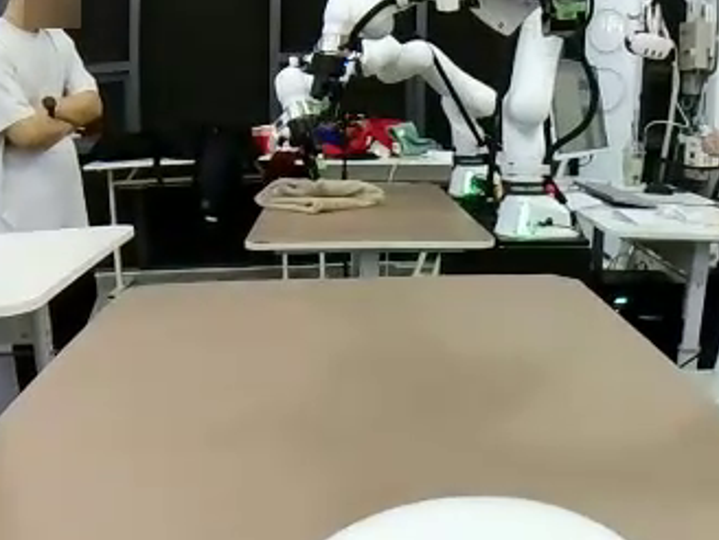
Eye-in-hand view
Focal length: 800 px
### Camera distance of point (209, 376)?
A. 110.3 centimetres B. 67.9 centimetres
B

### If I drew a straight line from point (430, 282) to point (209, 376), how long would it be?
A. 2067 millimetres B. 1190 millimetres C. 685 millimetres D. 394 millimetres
D

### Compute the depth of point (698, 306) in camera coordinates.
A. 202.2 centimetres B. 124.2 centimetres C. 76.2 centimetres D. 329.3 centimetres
A

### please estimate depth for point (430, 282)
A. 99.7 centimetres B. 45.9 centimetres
A

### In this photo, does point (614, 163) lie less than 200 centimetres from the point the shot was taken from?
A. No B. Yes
A

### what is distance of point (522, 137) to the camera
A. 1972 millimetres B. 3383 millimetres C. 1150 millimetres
A

